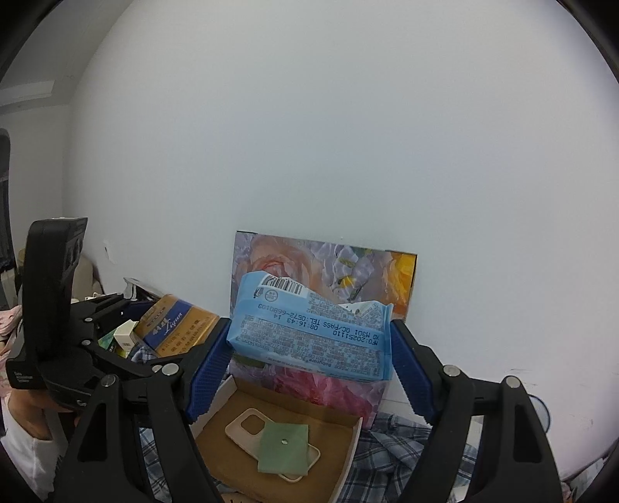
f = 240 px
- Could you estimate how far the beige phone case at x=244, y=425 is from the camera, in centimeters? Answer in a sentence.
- The camera sees the beige phone case at x=244, y=425 at a depth of 31.2 cm.
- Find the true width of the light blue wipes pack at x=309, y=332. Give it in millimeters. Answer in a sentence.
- The width of the light blue wipes pack at x=309, y=332 is 32 mm.
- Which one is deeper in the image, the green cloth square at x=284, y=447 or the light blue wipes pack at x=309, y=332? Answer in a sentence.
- Of the light blue wipes pack at x=309, y=332 and the green cloth square at x=284, y=447, the more remote from the camera is the green cloth square.
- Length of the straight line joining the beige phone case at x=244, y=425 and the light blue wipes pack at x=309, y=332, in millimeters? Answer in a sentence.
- The Euclidean distance from the beige phone case at x=244, y=425 to the light blue wipes pack at x=309, y=332 measures 347 mm.
